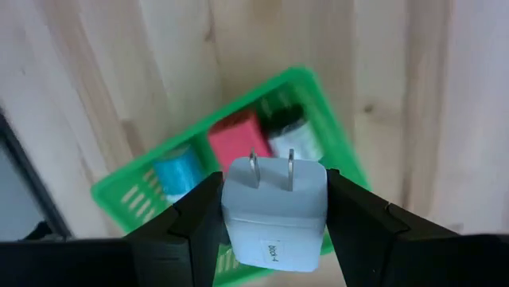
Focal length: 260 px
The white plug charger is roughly 3.5 cm across.
